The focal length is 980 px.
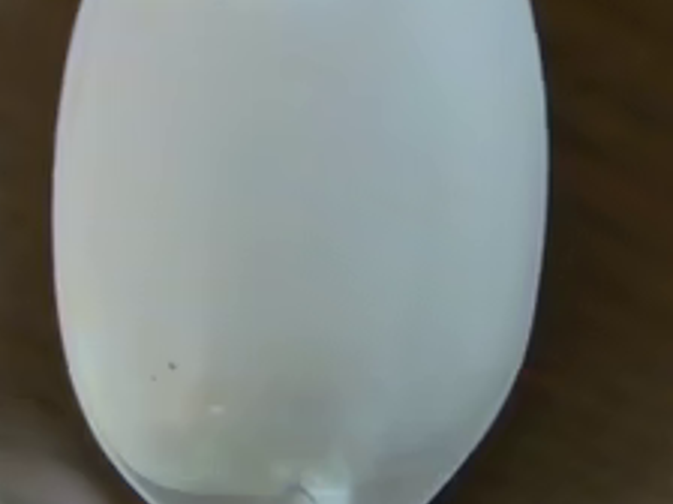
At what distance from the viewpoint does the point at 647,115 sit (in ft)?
0.246

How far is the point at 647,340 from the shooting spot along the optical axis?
81 millimetres

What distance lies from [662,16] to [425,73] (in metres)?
0.018

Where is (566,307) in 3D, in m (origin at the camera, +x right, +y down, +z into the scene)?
(0.018, 0.005, 0.080)

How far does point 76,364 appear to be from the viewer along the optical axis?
0.251 ft

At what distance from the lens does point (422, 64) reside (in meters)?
0.070

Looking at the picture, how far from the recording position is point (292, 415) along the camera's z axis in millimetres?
78

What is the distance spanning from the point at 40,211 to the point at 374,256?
0.026 meters

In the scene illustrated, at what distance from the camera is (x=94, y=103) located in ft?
0.230

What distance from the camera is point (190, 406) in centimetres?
7.7

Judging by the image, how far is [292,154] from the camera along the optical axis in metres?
0.071

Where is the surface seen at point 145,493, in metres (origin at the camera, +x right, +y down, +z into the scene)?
(-0.016, 0.021, 0.081)

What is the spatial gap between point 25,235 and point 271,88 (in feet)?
0.077

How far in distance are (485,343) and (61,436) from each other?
0.121ft

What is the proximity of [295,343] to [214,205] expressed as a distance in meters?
0.013

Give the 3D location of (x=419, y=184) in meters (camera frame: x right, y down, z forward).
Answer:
(0.006, -0.005, 0.073)

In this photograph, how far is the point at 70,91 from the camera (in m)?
0.070
